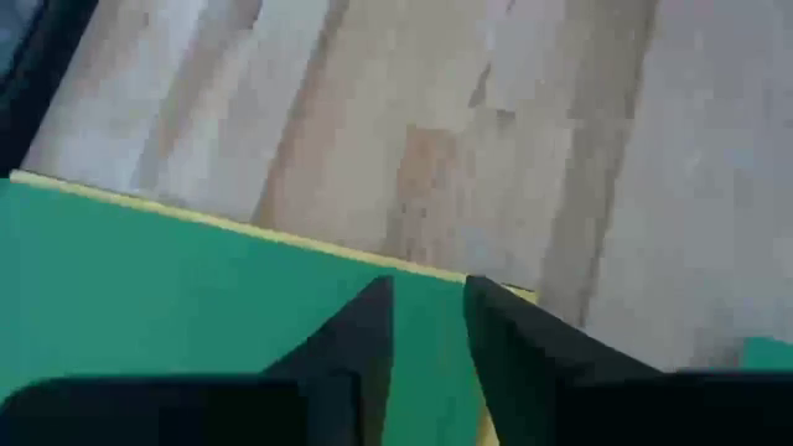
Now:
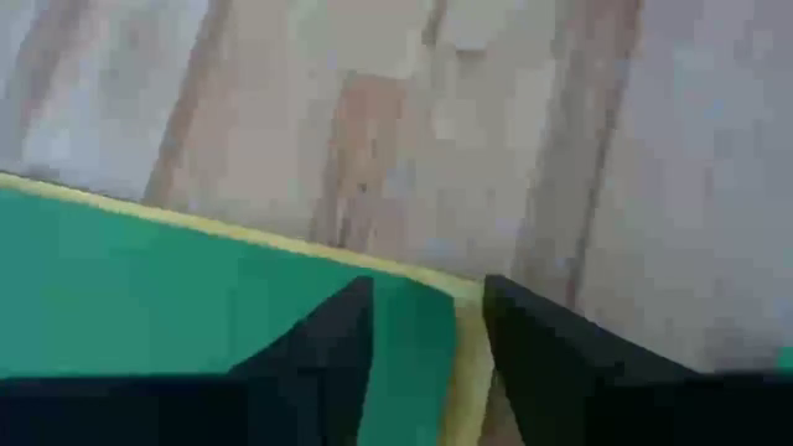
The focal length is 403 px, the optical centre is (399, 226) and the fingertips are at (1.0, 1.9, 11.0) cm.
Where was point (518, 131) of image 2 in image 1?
[543, 171]
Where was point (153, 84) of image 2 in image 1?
[260, 133]
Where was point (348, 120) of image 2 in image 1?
[413, 162]
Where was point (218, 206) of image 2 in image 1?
[311, 226]
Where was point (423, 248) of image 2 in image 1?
[471, 261]
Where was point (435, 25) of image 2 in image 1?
[478, 94]
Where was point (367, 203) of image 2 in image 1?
[427, 226]
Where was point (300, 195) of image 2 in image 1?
[374, 218]
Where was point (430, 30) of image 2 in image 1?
[474, 98]
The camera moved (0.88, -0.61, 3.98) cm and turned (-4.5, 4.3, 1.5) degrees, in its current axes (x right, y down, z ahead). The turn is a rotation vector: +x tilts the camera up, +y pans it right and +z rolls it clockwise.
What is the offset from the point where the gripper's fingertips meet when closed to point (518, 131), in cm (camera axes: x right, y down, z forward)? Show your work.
Same point in image 1: (543, 171)
Lens distortion: small
Corrected for the turn = (543, 171) rotated by (4.5, -4.3, -1.5) degrees = (510, 137)
Shift in x = 510 - 518 = -8 px, too small to triangulate
Depth ≈ 12.0 cm
Right of the camera = (x - centre x) * depth / focal length = (518 - 399) * 12.0 / 403 = 3.5 cm
Down from the camera = (y - centre y) * depth / focal length = (131 - 226) * 12.0 / 403 = -2.8 cm
From the fingertips = (right, down, depth) - fingertips = (3.5, -2.8, 12.0) - (1.0, 1.9, 11.0) = (2.5, -4.7, 1.0) cm
Between the fingers? no
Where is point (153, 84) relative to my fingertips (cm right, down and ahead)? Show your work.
Same point in image 1: (260, 133)
Lens distortion: small
Corrected for the turn = (260, 133) rotated by (4.5, -4.3, -1.5) degrees = (219, 100)
Shift in x = 219 - 153 = 66 px
Pixels from centre = 219 - 399 = -180 px
Depth = (focal length * move right - pixels from centre * move ahead) / shift = (403 * 0.88 - (-180) * 3.98) / 66 = (354.64 - (-716.4)) / 66 = 1071.04 / 66 = 16.2 cm
Right of the camera ≈ -10.1 cm
Down from the camera ≈ -5.8 cm
From the fingertips = (right, down, depth) - fingertips = (-10.1, -5.8, 16.2) - (1.0, 1.9, 11.0) = (-11.1, -7.7, 5.2) cm
Between the fingers? no
